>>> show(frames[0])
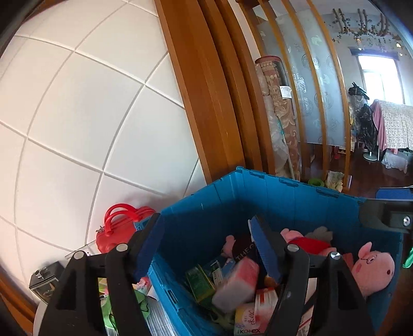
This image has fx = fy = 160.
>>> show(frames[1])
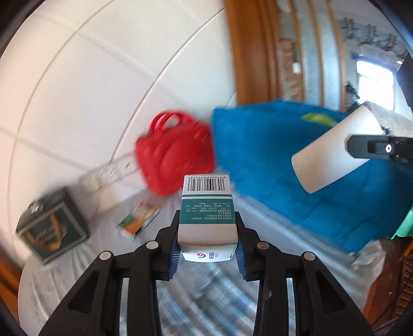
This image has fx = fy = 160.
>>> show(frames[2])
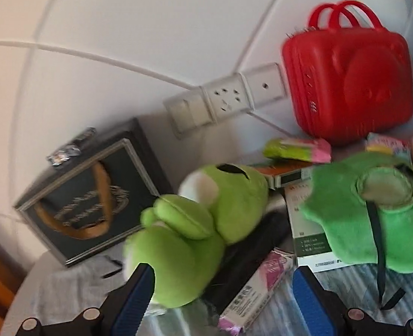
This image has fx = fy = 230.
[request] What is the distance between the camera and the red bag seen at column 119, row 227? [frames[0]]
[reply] 505 millimetres
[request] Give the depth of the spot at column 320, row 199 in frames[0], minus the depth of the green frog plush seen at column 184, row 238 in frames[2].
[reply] 88 millimetres
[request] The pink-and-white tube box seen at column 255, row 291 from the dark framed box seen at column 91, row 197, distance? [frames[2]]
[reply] 289 millimetres
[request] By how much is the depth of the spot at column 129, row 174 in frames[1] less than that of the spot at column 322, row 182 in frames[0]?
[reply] 451 millimetres
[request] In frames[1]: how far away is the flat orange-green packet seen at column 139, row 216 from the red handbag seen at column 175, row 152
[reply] 257 millimetres
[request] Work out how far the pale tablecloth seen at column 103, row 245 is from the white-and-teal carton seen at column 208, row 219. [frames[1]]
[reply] 497 millimetres
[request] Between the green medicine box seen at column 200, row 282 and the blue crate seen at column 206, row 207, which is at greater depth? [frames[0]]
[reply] The blue crate
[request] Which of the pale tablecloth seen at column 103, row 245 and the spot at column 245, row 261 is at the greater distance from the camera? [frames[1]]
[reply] The pale tablecloth seen at column 103, row 245
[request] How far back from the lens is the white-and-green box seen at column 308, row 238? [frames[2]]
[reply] 226 millimetres
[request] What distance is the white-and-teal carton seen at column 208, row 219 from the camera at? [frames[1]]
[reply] 96 millimetres
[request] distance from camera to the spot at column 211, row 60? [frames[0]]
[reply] 581 millimetres
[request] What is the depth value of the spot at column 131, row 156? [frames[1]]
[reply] 563 millimetres
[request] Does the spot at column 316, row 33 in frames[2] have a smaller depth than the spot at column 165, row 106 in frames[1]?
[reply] Yes
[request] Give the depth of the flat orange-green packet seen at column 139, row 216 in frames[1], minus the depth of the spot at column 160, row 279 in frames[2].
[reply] 313 millimetres
